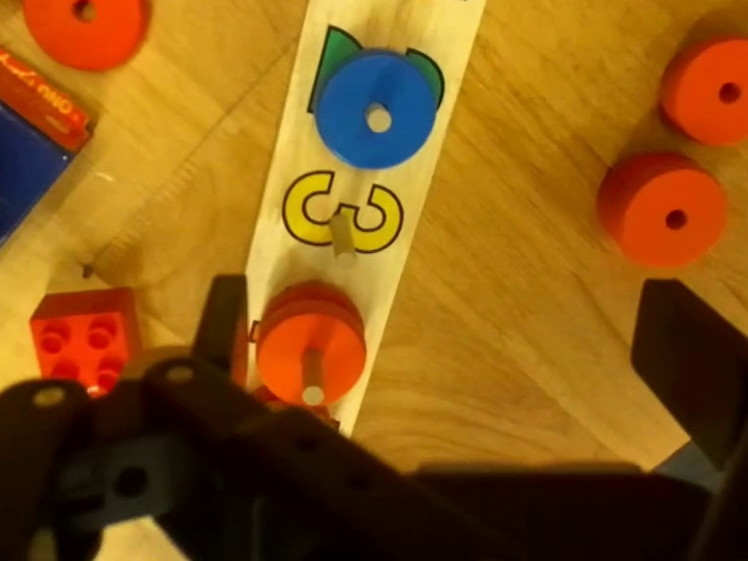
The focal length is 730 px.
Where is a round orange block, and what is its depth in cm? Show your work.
Pixel: (660, 198)
Edge pixels: (627, 160), (699, 256)
Span in pixels = sqrt((699 - 627)^2 + (256 - 160)^2) = 120 px
Real span: about 4.0 cm
Distance from the camera = focal length * real span / span in pixels = 730 * 4.0 / 120 = 24.3 cm
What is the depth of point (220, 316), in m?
0.136
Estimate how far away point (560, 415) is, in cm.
29.3
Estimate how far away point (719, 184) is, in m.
0.240
